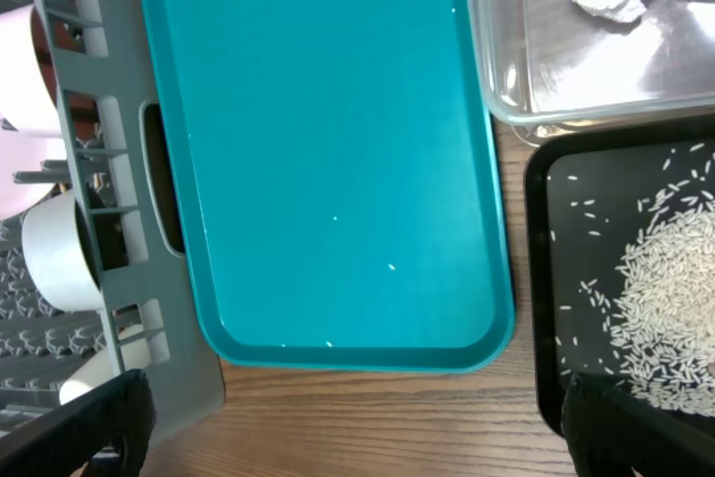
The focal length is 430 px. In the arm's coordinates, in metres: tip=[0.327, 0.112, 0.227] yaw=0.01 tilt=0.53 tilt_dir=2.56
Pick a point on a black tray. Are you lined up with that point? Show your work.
Black tray: at (615, 158)
Spot straight below the gripper: (498, 247)
Offset right in the picture ≈ 0.065 m
Offset up in the picture ≈ 0.058 m
Picture right, in the arm's axes = (cos(yaw), sin(yaw)) = (cos(0.01), sin(0.01)) = (1.000, 0.010)
Picture up, in the arm's axes = (-sin(yaw), cos(yaw)) = (-0.010, 1.000)
Move = offset right × picture right + offset up × picture up = 0.065 × (1.000, 0.010) + 0.058 × (-0.010, 1.000) = (0.064, 0.059) m
Target = tip + move = (0.327, 0.112) + (0.064, 0.059) = (0.391, 0.171) m
Distance to move = √(0.064² + 0.059²) = 0.087 m
Lined up (within 0.02 m)? 0.087 ≥ 0.02, so no
